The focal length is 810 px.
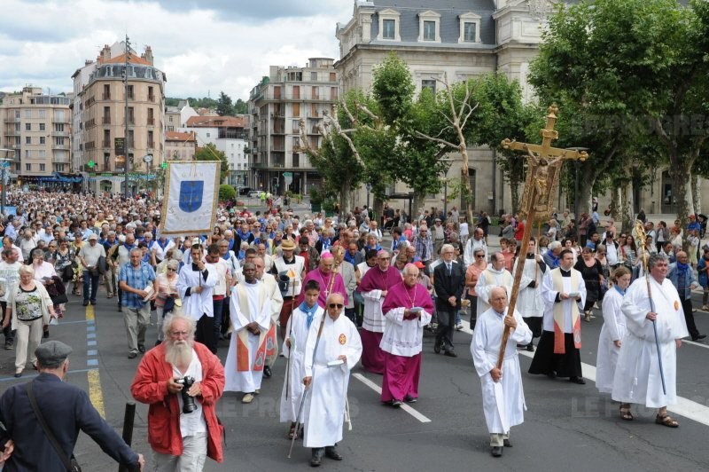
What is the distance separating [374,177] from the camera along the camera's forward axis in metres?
37.1

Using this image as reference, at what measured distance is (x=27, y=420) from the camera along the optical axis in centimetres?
491

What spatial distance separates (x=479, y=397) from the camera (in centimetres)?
1010

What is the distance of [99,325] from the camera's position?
1535 centimetres

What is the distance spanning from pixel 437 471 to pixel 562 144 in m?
28.2

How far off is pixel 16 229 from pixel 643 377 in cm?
1888

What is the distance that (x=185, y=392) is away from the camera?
5766mm

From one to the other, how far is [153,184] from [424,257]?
156 feet

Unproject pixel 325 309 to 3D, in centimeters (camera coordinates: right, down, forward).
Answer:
(-28, 71, 787)

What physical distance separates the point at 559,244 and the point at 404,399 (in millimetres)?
6268

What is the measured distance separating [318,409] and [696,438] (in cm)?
397

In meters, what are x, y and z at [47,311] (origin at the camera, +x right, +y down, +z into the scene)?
(-4.31, 1.06, 11.41)

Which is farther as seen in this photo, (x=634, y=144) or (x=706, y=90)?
(x=634, y=144)

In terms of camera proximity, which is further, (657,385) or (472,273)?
(472,273)

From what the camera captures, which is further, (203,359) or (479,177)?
(479,177)

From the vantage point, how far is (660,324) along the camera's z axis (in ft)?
28.8

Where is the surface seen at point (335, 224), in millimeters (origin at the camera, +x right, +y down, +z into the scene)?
(-605, -352, 25797)

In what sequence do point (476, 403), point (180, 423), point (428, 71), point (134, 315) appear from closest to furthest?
point (180, 423) → point (476, 403) → point (134, 315) → point (428, 71)

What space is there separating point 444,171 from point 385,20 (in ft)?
63.8

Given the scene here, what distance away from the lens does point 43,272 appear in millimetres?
12938

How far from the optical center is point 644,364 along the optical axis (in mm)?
8914

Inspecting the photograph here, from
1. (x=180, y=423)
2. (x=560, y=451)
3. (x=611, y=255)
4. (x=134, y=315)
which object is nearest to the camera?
(x=180, y=423)

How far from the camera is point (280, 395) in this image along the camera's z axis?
10.2 meters
